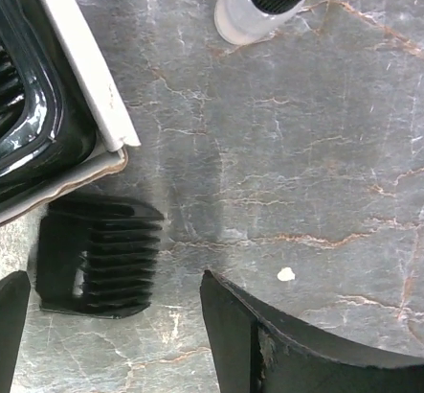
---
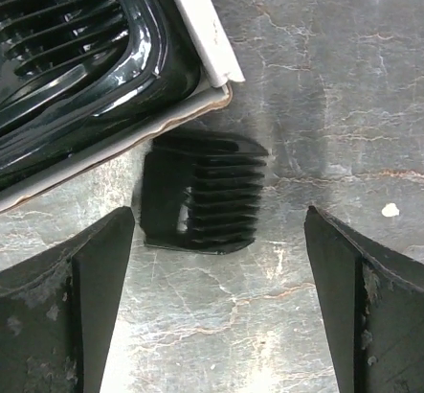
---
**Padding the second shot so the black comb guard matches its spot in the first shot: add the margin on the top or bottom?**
Top.

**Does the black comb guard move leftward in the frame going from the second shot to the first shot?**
Yes.

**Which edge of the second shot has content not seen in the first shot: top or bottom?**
Bottom.

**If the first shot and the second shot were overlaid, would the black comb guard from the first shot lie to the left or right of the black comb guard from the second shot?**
Left.

